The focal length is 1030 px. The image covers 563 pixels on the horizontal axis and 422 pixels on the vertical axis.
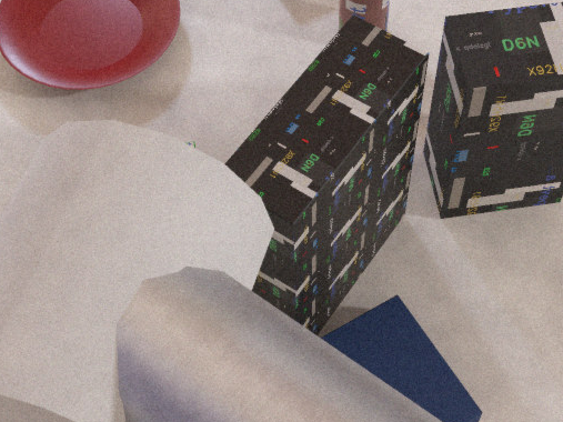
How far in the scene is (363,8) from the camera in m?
0.866

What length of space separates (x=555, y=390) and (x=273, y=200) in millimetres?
289

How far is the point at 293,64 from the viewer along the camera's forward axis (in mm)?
911

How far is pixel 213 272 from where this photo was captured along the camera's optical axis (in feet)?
1.196

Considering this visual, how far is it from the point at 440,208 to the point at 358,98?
0.213 metres

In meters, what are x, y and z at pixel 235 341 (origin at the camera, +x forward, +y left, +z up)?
(0.328, 0.014, -0.041)

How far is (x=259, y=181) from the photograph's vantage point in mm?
606

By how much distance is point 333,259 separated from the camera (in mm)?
706

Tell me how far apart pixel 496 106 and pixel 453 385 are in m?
0.198

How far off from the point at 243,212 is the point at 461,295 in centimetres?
44.1

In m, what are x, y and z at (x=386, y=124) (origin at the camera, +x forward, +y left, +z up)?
(0.653, -0.067, 0.055)

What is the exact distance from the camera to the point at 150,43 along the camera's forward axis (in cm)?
91.2

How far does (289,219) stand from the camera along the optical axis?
593mm

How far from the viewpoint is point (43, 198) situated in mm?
367

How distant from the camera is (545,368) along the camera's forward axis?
75.8cm

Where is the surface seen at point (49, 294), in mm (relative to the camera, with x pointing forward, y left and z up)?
(341, 76, -27)
